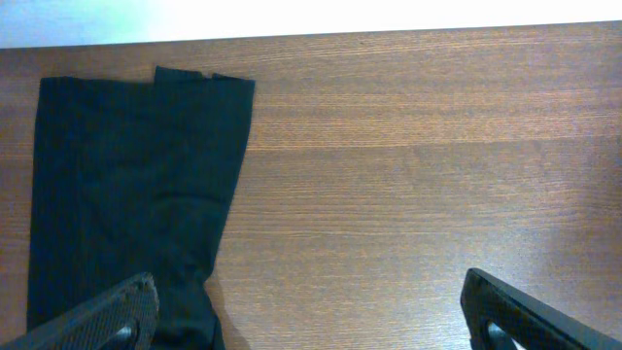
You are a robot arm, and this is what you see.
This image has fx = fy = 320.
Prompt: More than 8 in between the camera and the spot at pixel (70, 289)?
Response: yes

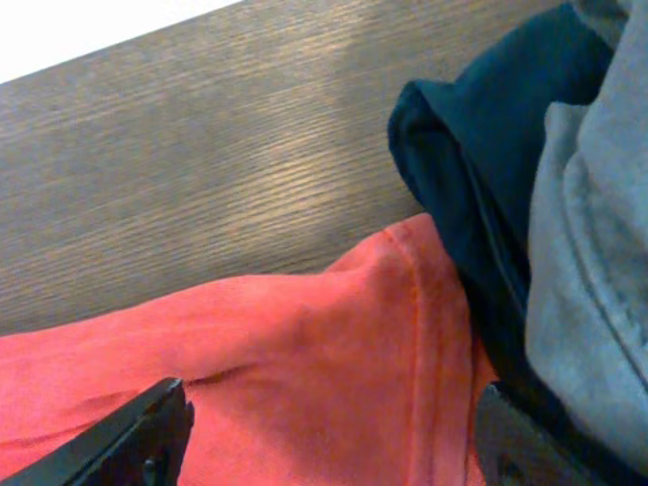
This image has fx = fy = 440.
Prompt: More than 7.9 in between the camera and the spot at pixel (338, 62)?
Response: no

